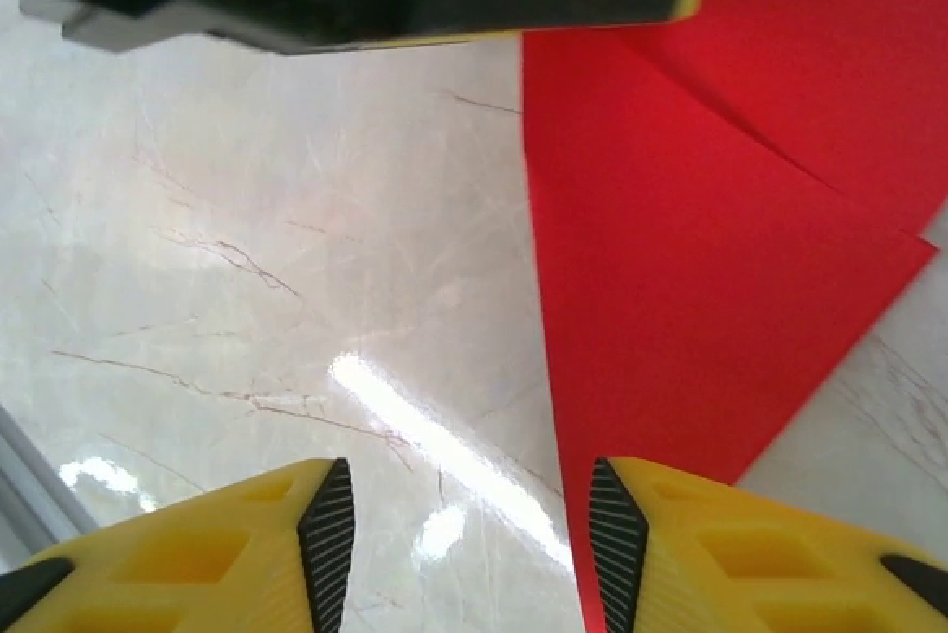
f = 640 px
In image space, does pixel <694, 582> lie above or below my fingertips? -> below
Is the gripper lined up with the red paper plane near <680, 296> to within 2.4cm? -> no
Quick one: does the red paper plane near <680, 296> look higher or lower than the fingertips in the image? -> higher
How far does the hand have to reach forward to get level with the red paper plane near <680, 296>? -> 40mm
